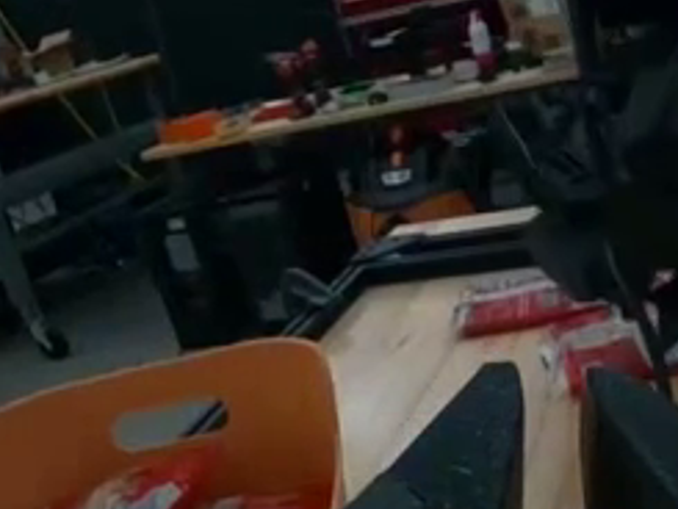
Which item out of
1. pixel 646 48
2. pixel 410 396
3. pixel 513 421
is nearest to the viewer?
pixel 513 421

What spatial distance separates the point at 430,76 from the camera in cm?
301.5

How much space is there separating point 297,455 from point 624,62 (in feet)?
0.822

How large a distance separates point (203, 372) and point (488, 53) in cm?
247.1

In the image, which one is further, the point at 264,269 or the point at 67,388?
the point at 264,269

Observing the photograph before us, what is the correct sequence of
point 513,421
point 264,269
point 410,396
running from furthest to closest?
1. point 264,269
2. point 410,396
3. point 513,421

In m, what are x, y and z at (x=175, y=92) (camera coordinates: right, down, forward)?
(-0.670, -0.686, 3.952)

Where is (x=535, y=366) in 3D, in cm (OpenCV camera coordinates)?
(14.0, 7.9, 62.2)

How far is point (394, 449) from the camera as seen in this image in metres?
0.573

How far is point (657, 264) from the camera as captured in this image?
40.2 centimetres

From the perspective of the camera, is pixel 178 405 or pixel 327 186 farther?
pixel 327 186

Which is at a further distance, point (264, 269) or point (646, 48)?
point (264, 269)

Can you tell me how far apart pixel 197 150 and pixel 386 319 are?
2357 mm

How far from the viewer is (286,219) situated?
117.47 inches

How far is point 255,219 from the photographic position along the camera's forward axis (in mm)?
3022

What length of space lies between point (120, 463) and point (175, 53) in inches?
144.22

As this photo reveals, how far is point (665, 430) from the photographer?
8.1 cm

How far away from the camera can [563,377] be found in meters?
0.597

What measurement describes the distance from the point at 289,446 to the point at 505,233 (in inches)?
18.23

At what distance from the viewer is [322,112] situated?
2967 millimetres

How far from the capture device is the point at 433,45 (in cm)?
312.4

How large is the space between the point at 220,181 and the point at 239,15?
95.3cm

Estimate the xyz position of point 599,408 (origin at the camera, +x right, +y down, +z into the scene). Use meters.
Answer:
(0.027, 0.016, 0.090)
